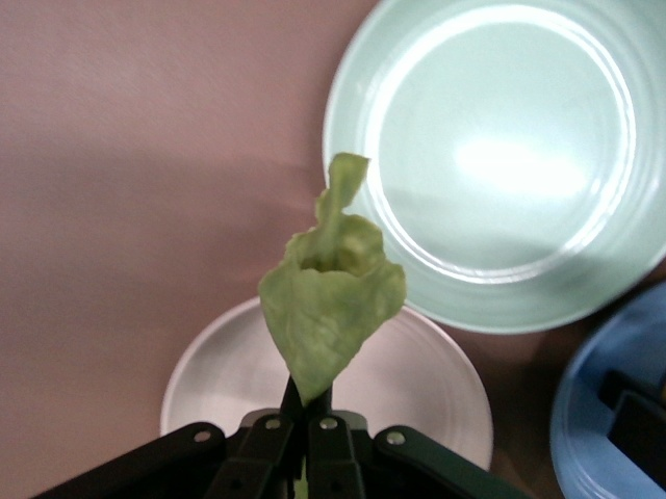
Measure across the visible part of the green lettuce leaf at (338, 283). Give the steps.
True span ≈ 4.2 cm
Endpoints: (285, 252), (392, 315)
Span in the image = √((392 − 285)² + (315 − 252)²) = 124 px
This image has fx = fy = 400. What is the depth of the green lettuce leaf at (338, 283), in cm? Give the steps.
Depth = focal length × true span / span in the image = 400 × 4.2 / 124 = 13.5 cm
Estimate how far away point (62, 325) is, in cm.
25.7
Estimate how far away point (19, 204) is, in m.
0.24
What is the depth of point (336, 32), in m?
0.22
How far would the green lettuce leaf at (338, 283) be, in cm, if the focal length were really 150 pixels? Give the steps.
Depth = focal length × true span / span in the image = 150 × 4.2 / 124 = 5.1 cm
